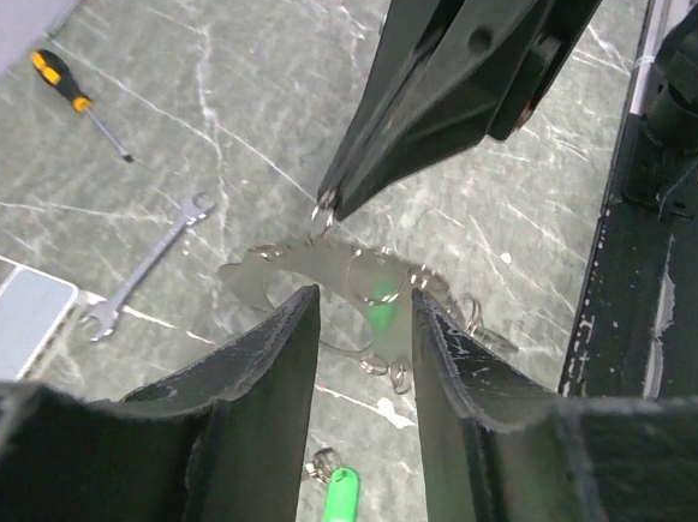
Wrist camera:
Query: If the green-tagged key located at (344,485) drifted to the left in the image, would it gain clearance from the spanner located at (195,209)?
Result: no
Query: In the camera image, which way does the gripper travel when it goes straight from the spanner over to the green-tagged key located at (344,485): right or left?
Result: right
Query: If the screen darkens row by row starting at the bottom, which of the spanner or the green-tagged key located at (344,485) goes dark first?
Result: the green-tagged key
